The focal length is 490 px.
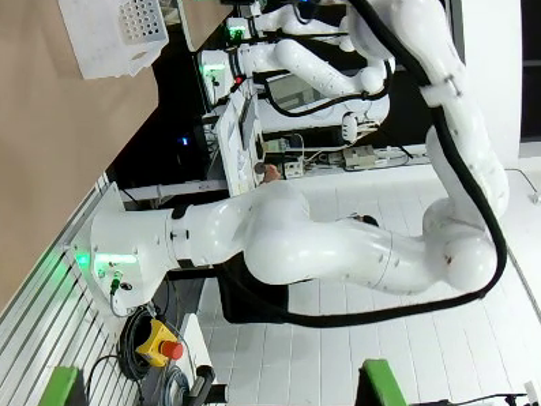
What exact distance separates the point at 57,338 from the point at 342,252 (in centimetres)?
47.8

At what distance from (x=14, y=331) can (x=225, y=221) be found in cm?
39.6

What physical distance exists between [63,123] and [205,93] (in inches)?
53.13

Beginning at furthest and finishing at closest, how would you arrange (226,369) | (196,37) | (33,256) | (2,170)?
(226,369)
(196,37)
(33,256)
(2,170)

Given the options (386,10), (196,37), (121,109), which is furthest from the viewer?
(196,37)

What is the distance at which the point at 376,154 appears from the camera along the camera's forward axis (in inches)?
210.31

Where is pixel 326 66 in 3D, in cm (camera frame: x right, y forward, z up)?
(22.2, 186.3, 53.2)

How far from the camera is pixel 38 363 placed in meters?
0.651

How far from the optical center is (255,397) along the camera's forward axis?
119.88 inches

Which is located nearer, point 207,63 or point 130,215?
point 130,215

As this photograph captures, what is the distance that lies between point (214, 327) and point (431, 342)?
5.286 feet

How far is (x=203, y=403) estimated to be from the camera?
3.605 feet

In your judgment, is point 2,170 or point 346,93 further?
point 346,93

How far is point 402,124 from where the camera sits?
17.412 feet

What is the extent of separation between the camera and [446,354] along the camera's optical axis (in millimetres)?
3030

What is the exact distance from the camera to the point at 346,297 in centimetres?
362.3

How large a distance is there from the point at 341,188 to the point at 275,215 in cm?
433.0

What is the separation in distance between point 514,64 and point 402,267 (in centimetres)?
444.5

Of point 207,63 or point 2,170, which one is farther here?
point 207,63

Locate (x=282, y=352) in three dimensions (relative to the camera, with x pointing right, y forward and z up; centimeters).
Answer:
(9.6, 334.8, -104.2)

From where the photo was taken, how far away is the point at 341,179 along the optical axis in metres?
5.229

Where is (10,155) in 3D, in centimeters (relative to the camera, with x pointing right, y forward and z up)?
(-26.2, 45.0, 5.2)

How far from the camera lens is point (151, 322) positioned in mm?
991
